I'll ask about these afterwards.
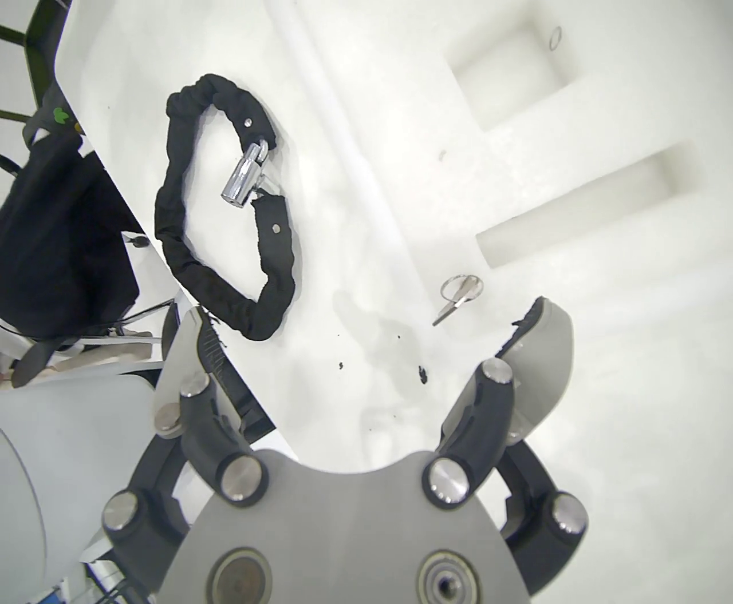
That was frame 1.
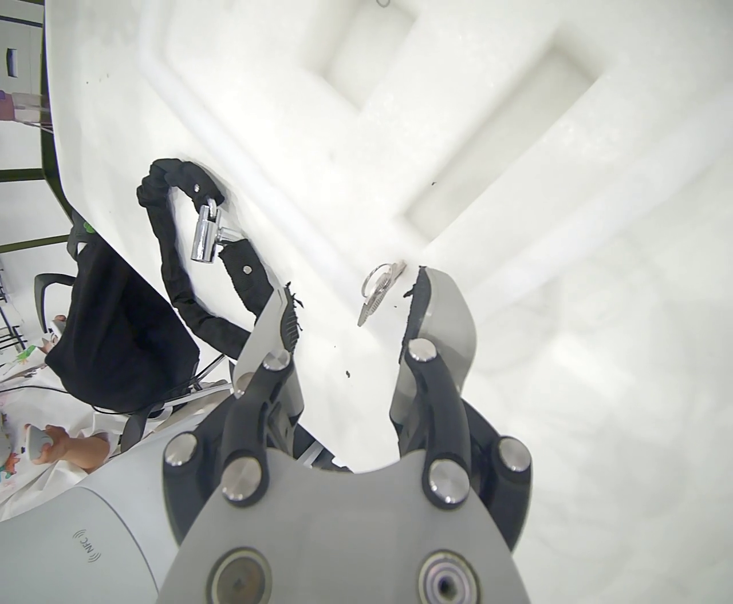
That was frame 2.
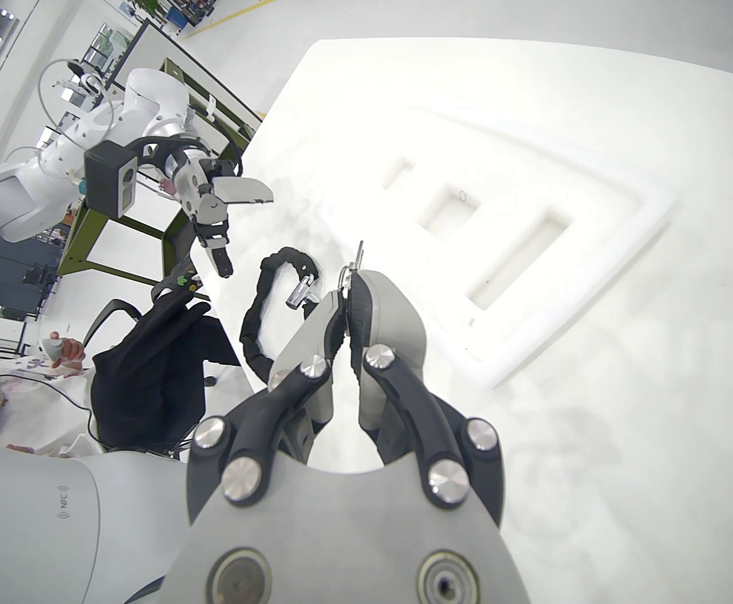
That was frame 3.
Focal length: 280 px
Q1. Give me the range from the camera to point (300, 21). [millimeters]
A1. roughly 2304 mm

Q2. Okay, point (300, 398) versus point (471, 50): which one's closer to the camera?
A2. point (300, 398)

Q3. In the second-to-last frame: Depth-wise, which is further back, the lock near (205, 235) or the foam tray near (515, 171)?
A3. the lock

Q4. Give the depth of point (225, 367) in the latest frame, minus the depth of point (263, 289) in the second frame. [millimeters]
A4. 1165 mm

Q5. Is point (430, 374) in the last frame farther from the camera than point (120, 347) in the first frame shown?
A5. no

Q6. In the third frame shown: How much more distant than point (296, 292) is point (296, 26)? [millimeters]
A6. roughly 1935 mm

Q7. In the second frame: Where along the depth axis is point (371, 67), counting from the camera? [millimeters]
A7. roughly 131 mm

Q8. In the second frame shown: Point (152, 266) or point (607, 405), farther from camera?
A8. point (152, 266)

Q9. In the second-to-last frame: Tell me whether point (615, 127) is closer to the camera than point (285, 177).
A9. yes

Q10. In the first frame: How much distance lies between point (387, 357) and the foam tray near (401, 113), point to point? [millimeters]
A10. roughly 178 mm

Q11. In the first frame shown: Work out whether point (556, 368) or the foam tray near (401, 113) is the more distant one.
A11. the foam tray near (401, 113)

